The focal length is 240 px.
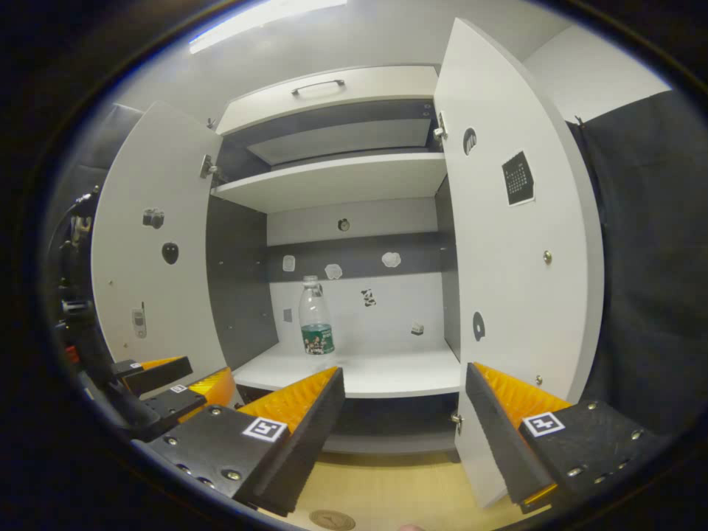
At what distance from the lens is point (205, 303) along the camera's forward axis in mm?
404

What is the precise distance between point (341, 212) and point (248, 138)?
0.357 metres

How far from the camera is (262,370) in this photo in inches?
17.87

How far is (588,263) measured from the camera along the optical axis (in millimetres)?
73

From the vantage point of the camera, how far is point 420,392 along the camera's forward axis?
33.1cm

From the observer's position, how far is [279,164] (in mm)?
681

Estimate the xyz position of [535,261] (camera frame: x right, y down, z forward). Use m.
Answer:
(0.122, -0.004, 0.126)

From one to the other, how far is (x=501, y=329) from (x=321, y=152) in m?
0.697

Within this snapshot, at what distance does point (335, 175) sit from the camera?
1.472ft

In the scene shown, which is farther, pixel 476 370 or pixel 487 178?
pixel 487 178

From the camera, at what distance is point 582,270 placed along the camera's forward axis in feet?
0.253

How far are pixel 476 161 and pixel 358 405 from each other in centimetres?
69.3

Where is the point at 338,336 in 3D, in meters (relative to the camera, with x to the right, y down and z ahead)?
(-0.049, 0.218, 0.615)

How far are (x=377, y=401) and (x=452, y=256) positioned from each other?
19.95 inches

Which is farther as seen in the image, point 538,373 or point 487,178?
point 487,178

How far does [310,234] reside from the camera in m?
0.650

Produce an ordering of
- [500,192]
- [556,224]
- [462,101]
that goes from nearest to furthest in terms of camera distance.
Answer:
[556,224] < [500,192] < [462,101]

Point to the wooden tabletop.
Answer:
(385, 479)
